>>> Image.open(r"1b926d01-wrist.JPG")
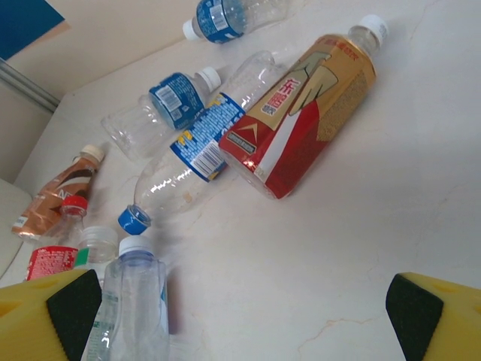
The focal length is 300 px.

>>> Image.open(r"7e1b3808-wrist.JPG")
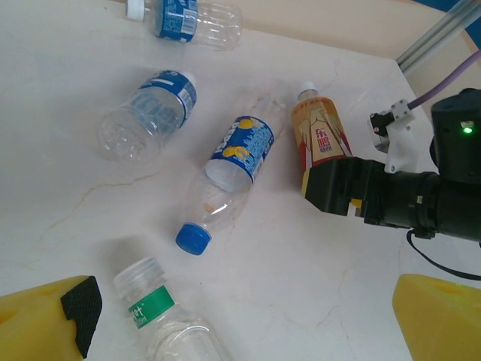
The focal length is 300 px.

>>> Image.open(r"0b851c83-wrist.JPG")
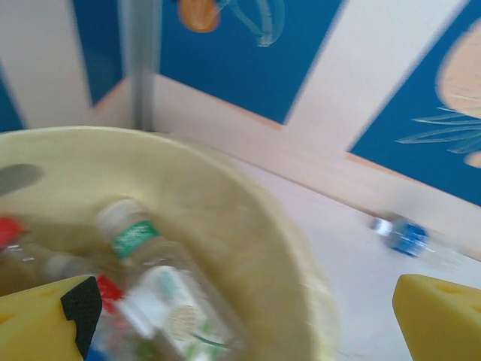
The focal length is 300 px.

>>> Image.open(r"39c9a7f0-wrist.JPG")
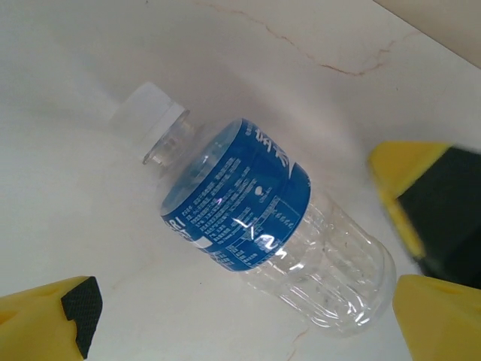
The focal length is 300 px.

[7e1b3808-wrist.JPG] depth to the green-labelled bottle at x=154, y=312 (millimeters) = 234
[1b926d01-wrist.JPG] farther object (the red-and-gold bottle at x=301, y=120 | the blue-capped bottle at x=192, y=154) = blue-capped bottle
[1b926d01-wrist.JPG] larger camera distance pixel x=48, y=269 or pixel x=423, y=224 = pixel x=48, y=269
